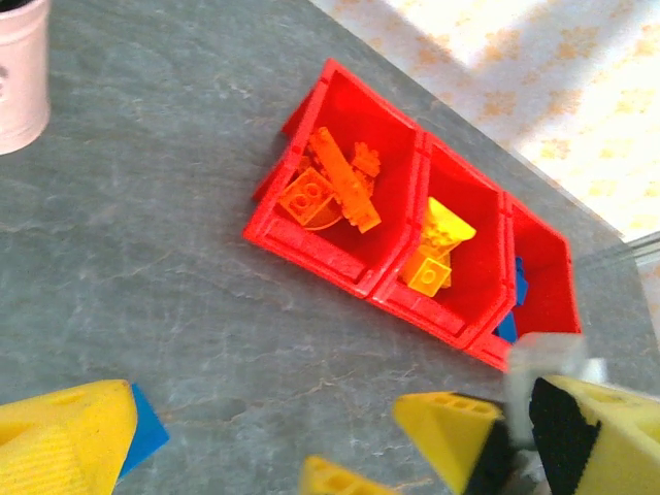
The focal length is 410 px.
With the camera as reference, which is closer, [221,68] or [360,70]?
[221,68]

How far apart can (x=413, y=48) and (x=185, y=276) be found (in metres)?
0.479

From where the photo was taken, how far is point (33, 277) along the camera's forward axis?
25.0 cm

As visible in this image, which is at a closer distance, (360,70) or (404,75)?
(360,70)

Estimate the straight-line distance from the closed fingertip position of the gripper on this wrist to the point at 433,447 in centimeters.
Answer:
18.8

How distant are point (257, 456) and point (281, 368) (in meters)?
0.063

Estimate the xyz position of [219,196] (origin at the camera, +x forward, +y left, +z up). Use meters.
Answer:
(0.344, 0.090, 0.044)

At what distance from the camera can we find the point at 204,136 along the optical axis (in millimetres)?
358

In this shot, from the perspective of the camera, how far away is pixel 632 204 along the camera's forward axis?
76.7 centimetres

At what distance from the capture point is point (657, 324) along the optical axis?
751 millimetres

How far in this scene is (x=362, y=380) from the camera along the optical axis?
0.352 m

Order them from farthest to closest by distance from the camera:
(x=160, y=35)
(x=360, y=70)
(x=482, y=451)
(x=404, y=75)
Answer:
(x=404, y=75) > (x=360, y=70) > (x=160, y=35) > (x=482, y=451)

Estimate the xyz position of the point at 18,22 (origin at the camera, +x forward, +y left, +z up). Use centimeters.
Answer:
(20.0, 15.2, 11.2)

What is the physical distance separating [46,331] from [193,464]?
0.404 feet

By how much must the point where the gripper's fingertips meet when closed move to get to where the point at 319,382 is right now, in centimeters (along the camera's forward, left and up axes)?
(23.6, 0.6, -7.4)

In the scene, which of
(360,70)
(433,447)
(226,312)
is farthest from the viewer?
(360,70)

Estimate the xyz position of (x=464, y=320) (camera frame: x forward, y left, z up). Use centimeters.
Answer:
(39.0, -13.5, -6.9)

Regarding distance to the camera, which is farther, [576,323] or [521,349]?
[576,323]

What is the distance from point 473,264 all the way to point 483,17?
1.144 feet

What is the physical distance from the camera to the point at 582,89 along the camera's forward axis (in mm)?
595

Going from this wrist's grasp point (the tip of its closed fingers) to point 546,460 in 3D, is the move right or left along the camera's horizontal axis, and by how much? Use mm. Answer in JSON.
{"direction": "right", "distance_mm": 47}

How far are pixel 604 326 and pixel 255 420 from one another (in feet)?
1.945

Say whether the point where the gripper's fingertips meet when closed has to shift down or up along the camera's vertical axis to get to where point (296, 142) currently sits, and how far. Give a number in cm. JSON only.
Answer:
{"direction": "up", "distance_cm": 11.4}

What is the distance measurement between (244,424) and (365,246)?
7.08 inches

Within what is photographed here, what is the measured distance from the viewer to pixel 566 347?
0.530 feet

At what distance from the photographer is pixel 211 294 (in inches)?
12.14

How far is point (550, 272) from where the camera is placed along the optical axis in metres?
0.483
